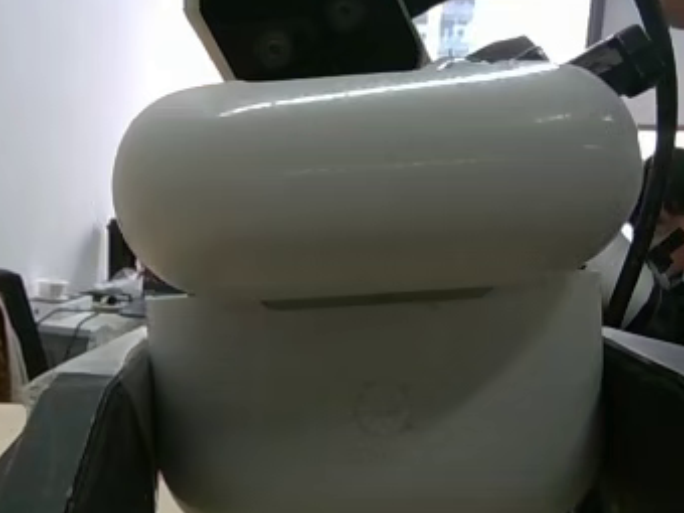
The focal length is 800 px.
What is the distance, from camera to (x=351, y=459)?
3.37 inches

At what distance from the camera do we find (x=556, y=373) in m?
0.087

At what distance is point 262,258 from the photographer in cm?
7.5

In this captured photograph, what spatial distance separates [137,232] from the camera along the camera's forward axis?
2.98 inches

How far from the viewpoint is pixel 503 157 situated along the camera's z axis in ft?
0.245

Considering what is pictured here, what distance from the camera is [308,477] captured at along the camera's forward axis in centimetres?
8.5

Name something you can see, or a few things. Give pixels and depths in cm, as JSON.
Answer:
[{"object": "white case", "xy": [377, 419], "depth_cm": 8.6}]

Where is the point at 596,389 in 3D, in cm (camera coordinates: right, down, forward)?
(2.8, 1.5, 9.0)

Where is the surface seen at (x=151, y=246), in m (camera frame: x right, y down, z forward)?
(-0.019, -0.001, 0.076)

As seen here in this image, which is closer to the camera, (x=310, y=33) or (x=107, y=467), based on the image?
(x=107, y=467)

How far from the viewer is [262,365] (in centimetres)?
8.6

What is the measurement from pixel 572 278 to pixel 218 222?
0.128 ft

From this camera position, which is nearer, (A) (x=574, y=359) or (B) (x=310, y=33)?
(A) (x=574, y=359)

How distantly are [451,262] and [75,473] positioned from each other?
0.131 feet

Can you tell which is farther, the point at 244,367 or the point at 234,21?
the point at 234,21

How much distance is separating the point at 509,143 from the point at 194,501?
0.172ft

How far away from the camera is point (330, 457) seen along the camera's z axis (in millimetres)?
86
